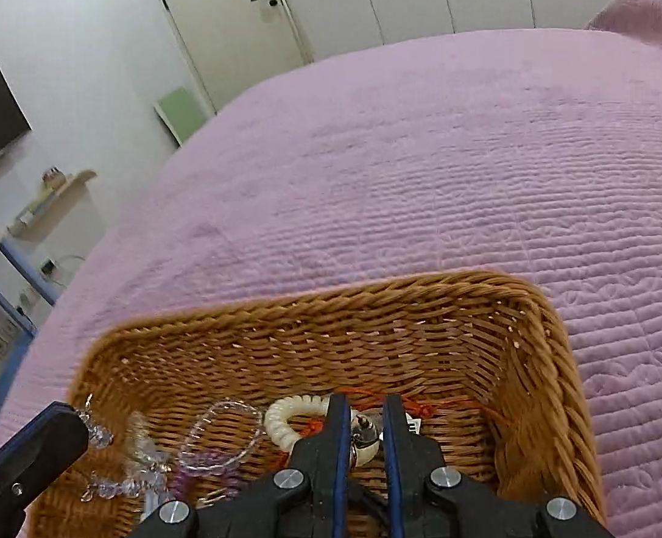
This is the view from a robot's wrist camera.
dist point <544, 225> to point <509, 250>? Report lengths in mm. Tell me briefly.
Straight line: 43 millimetres.
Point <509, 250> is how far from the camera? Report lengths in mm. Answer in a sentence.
I'd estimate 251 millimetres.
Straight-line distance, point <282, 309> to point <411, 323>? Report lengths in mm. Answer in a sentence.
My estimate is 65 millimetres.
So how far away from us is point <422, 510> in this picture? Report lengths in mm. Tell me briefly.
Approximately 66 millimetres.
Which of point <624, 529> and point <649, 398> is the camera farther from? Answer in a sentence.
Point <649, 398> is more distant.
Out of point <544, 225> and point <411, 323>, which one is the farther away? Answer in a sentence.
Point <544, 225> lies farther out.
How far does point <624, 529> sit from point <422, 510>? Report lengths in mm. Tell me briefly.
135 millimetres or so.
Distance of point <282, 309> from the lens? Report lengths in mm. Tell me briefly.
Roughly 189 millimetres from the viewpoint.
